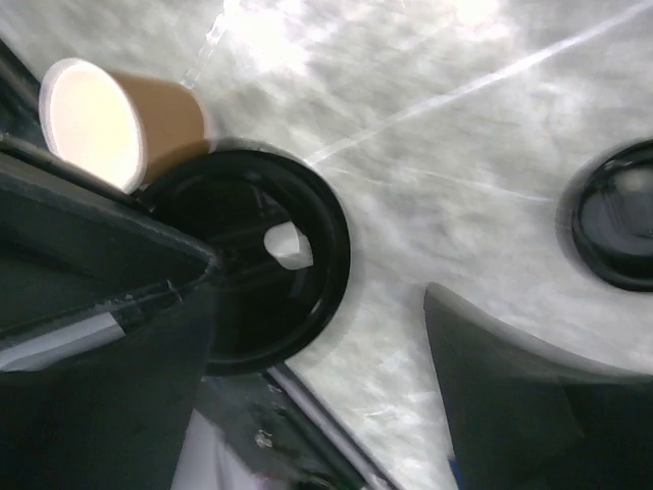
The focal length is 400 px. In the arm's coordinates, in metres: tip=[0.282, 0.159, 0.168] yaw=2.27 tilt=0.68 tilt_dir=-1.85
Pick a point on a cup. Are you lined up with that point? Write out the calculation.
Cup: pixel (123, 127)
Where the gripper would land if it went straight down: (419, 202)
Error right in the picture ≈ -0.172 m
Error up in the picture ≈ 0.053 m
Picture right, in the arm's axes = (cos(yaw), sin(yaw)) = (cos(2.27), sin(2.27)) = (-0.644, 0.765)
Picture up, in the arm's axes = (-sin(yaw), cos(yaw)) = (-0.765, -0.644)
Move = error right × picture right + error up × picture up = -0.172 × (-0.644, 0.765) + 0.053 × (-0.765, -0.644) = (0.070, -0.166) m
Target = tip + move = (0.282, 0.159) + (0.070, -0.166) = (0.352, -0.007) m
Length of the move = √(0.070² + (-0.166)²) = 0.180 m
Lined up (within 0.02 m)? 0.180 ≥ 0.02, so no
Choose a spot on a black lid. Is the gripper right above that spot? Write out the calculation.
Black lid: pixel (608, 199)
Where the gripper would land if it went straight down: (419, 202)
Error right in the picture ≈ 0.112 m
Error up in the picture ≈ 0.014 m
Picture right, in the arm's axes = (cos(yaw), sin(yaw)) = (cos(2.27), sin(2.27)) = (-0.644, 0.765)
Picture up, in the arm's axes = (-sin(yaw), cos(yaw)) = (-0.765, -0.644)
Move = error right × picture right + error up × picture up = 0.112 × (-0.644, 0.765) + 0.014 × (-0.765, -0.644) = (-0.083, 0.077) m
Target = tip + move = (0.282, 0.159) + (-0.083, 0.077) = (0.199, 0.236) m
Length of the move = √((-0.083)² + 0.077²) = 0.113 m
Lined up (within 0.02 m)? 0.113 ≥ 0.02, so no
